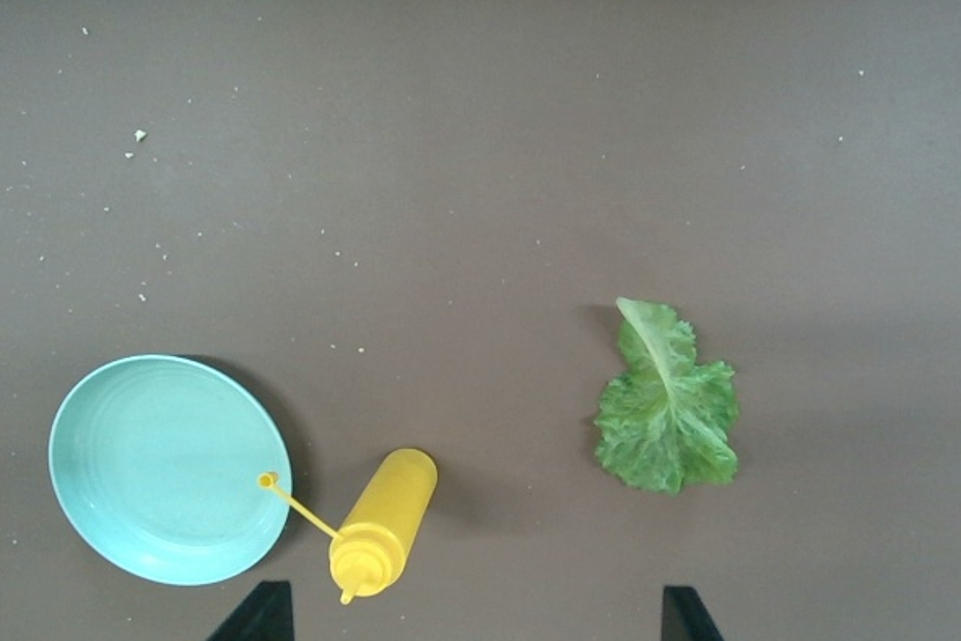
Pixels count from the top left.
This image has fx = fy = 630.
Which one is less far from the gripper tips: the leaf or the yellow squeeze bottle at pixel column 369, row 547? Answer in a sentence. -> The fingertips lie closer to one of the leaf and the yellow squeeze bottle at pixel column 369, row 547: the yellow squeeze bottle.
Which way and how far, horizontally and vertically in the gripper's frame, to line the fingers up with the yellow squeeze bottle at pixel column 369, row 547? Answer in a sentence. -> The in-plane displacement from the gripper axis to the yellow squeeze bottle at pixel column 369, row 547 amounts to 0.080 m to the left and 0.071 m down.
